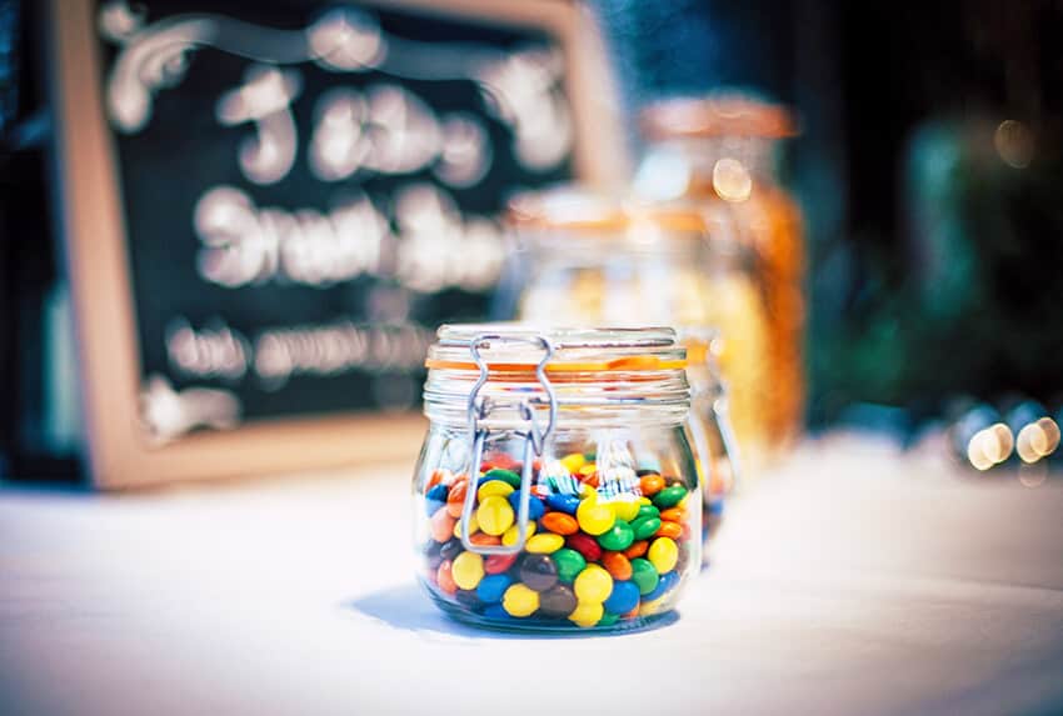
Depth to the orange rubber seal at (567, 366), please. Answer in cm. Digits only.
64.2
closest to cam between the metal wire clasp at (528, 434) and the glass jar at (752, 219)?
metal wire clasp
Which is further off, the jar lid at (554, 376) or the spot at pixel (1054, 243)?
spot at pixel (1054, 243)
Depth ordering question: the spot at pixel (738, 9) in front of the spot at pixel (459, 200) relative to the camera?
Nope.
